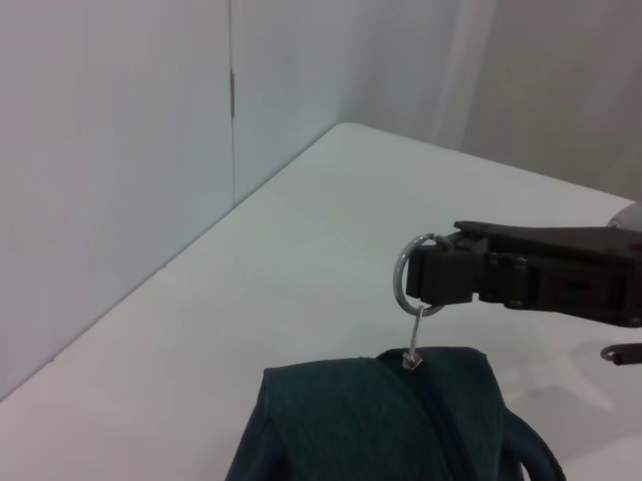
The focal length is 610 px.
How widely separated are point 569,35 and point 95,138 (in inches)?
42.15

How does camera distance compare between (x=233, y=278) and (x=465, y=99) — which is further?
(x=465, y=99)

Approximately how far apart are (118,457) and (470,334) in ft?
0.972

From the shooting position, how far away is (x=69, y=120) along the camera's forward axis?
39.6 cm

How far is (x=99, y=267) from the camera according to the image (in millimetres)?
481

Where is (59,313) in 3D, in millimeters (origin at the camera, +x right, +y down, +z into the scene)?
(-190, 52, 459)

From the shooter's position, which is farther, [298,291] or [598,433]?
[298,291]

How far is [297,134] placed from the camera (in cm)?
70.8

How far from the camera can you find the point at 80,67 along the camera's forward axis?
0.387 m

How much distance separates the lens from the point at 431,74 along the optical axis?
1.078 meters

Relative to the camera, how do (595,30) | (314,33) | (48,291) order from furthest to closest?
(595,30) > (314,33) > (48,291)

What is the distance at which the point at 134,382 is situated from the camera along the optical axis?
46.1 cm

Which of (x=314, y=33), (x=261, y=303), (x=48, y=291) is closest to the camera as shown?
(x=48, y=291)

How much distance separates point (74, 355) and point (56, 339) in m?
0.019

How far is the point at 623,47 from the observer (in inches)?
45.62

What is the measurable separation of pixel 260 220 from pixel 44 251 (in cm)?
24.6

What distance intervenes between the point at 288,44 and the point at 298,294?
0.821 feet

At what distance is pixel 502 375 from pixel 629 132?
907 millimetres

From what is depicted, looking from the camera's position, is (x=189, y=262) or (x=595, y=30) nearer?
(x=189, y=262)

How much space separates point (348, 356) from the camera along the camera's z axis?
49.8 cm

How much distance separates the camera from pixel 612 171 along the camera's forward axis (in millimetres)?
1250

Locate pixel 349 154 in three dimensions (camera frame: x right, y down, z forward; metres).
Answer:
(0.043, -0.109, 0.752)

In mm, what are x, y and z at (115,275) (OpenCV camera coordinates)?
(-163, 26, 503)
